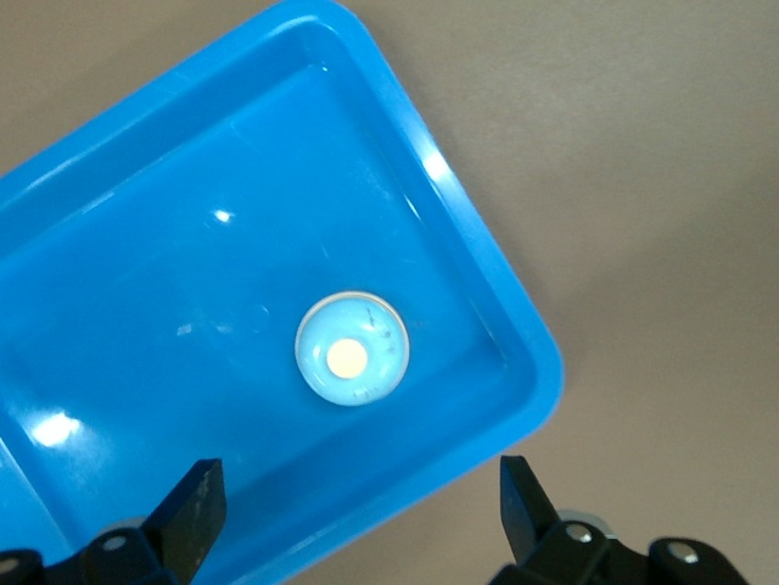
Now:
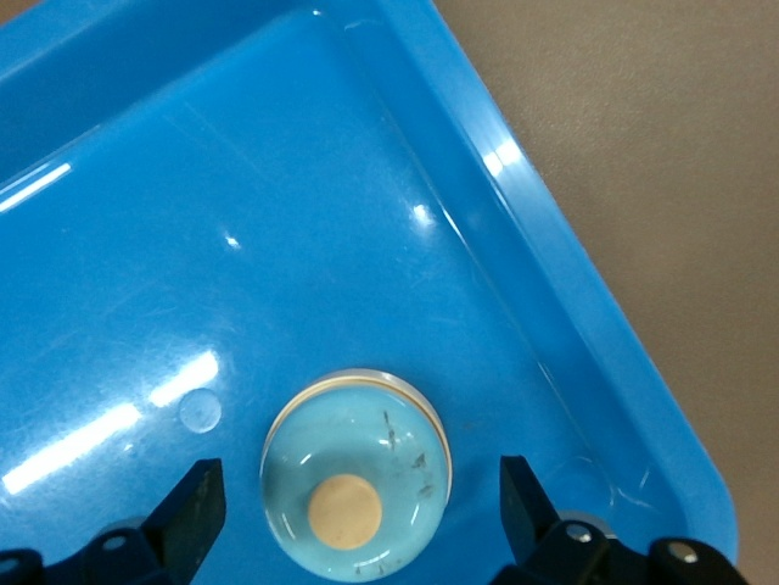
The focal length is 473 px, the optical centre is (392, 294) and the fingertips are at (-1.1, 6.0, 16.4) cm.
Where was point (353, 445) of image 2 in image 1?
[350, 325]
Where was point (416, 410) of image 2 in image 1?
[386, 310]
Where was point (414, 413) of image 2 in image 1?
[384, 311]
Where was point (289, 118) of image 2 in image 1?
[305, 135]
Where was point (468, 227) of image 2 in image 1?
[418, 203]
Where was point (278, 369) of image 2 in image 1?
[304, 289]
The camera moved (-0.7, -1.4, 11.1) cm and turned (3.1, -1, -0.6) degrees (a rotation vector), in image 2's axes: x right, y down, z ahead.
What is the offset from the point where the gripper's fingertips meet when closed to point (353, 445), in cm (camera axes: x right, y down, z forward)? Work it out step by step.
In image 1: (350, 325)
Lens distortion: small
With the camera's turn undone = (350, 325) rotated by (-3.1, 1, 0.6) degrees = (358, 350)
Parallax in y = 350 - 445 = -95 px
Pixels from centre = 350 - 294 = 56 px
Depth = (focal length * move down - pixels from centre * move ahead) / parallax = (473 * (-1.4) - 56 * 11.1) / (-95) = (-662.2 - 621.6) / (-95) = -1283.8 / (-95) = 13.5 cm
Right of the camera = (x - centre x) * depth / focal length = (353 - 392) * 13.5 / 473 = -1.1 cm
Down from the camera = (y - centre y) * depth / focal length = (445 - 294) * 13.5 / 473 = 4.3 cm
From the fingertips = (right, down, depth) - fingertips = (-1.1, 4.3, 13.5) - (-1.1, 6.0, 16.4) = (0.0, -1.7, -2.9) cm
Between the fingers? no
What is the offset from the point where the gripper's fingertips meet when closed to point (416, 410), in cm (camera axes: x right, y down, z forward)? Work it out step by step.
In image 1: (386, 310)
Lens distortion: small
With the camera's turn undone = (386, 310) rotated by (-3.1, 1, 0.6) degrees = (394, 336)
Parallax in y = 336 - 410 = -74 px
Pixels from centre = 336 - 294 = 42 px
Depth = (focal length * move down - pixels from centre * move ahead) / parallax = (473 * (-1.4) - 42 * 11.1) / (-74) = (-662.2 - 466.2) / (-74) = -1128.4 / (-74) = 15.2 cm
Right of the camera = (x - centre x) * depth / focal length = (416 - 392) * 15.2 / 473 = 0.8 cm
Down from the camera = (y - centre y) * depth / focal length = (410 - 294) * 15.2 / 473 = 3.7 cm
From the fingertips = (right, down, depth) - fingertips = (0.8, 3.7, 15.2) - (-1.1, 6.0, 16.4) = (1.9, -2.3, -1.2) cm
Between the fingers? no
